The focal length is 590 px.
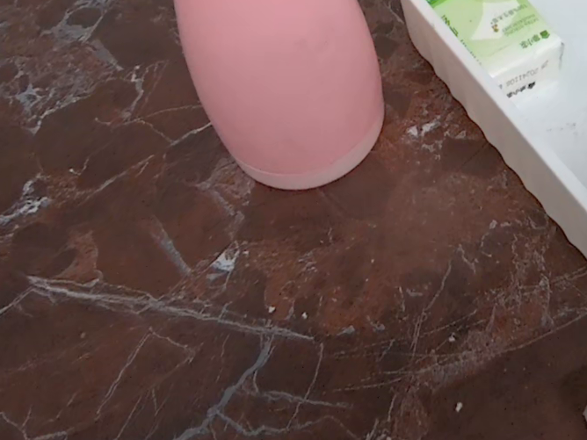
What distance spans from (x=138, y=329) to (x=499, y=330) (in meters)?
0.160

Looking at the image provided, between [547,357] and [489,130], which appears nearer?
[547,357]

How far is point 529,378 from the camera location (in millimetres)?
239

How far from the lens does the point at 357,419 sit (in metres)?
0.254

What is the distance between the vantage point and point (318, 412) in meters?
0.259

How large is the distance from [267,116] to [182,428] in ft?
0.407

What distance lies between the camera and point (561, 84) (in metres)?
0.282

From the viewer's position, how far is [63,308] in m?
0.310

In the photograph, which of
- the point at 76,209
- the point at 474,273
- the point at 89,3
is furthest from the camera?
the point at 89,3

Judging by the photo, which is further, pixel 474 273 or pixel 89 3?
pixel 89 3

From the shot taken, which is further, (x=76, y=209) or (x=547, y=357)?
(x=76, y=209)

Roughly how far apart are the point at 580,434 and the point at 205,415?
6.02 inches

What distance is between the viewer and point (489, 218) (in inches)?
10.65

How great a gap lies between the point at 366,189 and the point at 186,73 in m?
0.128

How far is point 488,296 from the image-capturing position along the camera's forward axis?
25.7cm

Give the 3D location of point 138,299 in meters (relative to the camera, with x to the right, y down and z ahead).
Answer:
(-0.065, 0.031, 0.302)

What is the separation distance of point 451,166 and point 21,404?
8.22 inches

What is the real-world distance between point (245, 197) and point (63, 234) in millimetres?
88

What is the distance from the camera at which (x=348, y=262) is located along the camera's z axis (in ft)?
0.923

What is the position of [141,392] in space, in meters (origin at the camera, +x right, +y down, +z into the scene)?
(-0.058, 0.066, 0.284)

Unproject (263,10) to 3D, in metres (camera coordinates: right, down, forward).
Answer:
(-0.010, -0.071, 0.216)

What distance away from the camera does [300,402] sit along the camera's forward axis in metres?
0.263

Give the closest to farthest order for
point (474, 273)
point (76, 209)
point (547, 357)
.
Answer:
point (547, 357)
point (474, 273)
point (76, 209)
